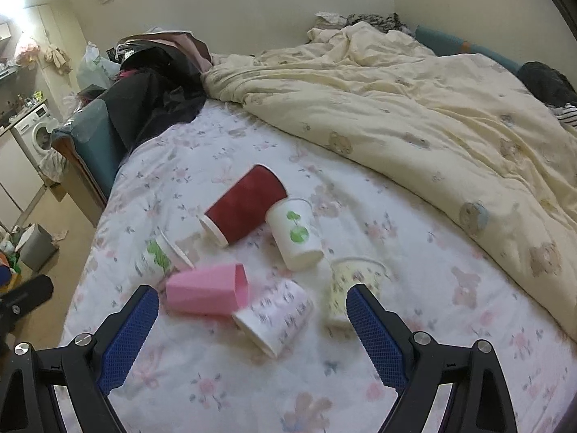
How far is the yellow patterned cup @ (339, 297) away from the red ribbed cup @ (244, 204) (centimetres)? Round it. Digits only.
19
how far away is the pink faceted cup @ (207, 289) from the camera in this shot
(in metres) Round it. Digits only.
0.28
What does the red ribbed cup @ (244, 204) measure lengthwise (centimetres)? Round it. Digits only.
13
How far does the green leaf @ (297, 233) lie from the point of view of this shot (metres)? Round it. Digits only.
0.31
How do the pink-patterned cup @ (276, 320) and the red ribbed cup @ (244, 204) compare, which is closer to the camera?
pink-patterned cup
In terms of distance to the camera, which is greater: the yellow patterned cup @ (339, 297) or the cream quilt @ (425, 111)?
cream quilt
